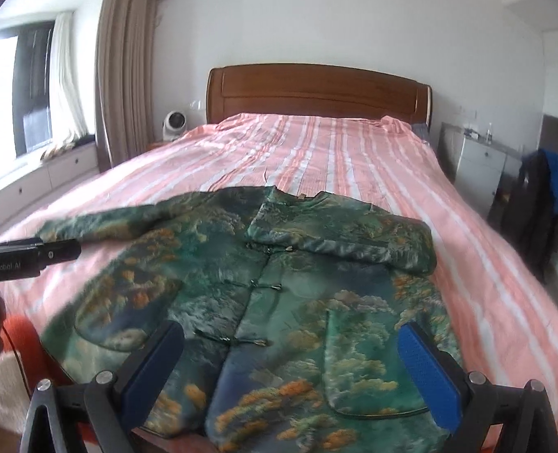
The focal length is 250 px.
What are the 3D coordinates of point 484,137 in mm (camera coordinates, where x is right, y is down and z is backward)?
(1667, -789, -1479)

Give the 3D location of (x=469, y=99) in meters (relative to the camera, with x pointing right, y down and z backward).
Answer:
(1.626, -1.161, -1.525)

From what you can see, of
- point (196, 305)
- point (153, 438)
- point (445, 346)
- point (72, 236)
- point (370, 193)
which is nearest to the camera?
point (153, 438)

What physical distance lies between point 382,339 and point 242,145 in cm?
125.3

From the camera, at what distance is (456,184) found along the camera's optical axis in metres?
1.489

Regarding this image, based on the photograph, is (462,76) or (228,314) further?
(462,76)

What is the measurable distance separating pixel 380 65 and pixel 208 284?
2.135 meters

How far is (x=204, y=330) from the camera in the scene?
27.0cm

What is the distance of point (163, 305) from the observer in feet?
0.980

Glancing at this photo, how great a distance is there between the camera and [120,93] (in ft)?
5.683

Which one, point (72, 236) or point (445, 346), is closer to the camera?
point (445, 346)

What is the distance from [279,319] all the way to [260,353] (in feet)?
0.174

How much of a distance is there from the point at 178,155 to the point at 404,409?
1189 mm

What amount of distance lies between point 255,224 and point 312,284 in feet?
0.562

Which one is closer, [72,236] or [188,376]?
[188,376]

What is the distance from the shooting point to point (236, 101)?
195.2 cm

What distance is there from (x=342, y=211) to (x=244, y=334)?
1.153 ft

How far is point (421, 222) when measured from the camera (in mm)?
485

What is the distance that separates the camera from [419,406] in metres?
0.171

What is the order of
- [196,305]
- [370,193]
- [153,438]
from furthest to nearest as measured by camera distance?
1. [370,193]
2. [196,305]
3. [153,438]

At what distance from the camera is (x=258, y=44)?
1.788 meters

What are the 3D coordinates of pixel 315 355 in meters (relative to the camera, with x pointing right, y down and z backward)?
(0.038, 0.137, -0.242)

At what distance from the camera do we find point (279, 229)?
1.491ft
